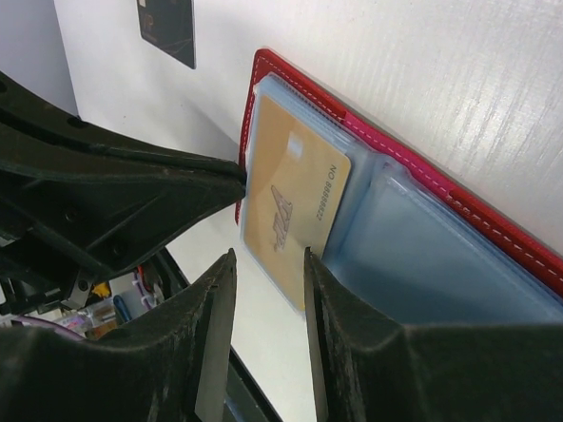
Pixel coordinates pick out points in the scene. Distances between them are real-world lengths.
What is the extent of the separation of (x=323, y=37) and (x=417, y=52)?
1.50 inches

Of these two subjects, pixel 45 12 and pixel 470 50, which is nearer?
pixel 470 50

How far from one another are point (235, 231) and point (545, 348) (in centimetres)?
20.9

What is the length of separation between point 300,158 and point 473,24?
0.069 meters

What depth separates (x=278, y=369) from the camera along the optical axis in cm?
24.7

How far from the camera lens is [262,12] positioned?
0.151 metres

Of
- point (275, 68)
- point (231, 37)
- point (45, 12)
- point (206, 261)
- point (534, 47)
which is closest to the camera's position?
point (534, 47)

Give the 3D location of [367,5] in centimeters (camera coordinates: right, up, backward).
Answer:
(2.6, 6.2, -11.1)

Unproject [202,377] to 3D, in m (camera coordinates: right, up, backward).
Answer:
(-0.018, -0.039, -0.086)

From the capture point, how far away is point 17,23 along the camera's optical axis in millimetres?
510

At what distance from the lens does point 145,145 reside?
0.581 feet

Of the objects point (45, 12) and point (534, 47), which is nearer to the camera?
point (534, 47)

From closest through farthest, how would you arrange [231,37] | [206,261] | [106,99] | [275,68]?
[275,68]
[231,37]
[206,261]
[106,99]

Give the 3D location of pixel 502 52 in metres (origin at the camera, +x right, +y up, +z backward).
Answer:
(0.052, 0.037, -0.086)

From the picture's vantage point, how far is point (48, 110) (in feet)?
0.547

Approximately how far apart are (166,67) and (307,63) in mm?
144

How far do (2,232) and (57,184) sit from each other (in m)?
0.028

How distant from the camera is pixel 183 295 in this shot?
3.97 inches

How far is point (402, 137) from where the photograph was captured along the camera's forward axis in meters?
0.115

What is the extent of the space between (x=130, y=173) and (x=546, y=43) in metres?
0.151

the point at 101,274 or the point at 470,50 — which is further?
the point at 101,274

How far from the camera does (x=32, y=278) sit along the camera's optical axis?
172mm

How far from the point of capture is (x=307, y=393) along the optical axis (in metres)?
0.221
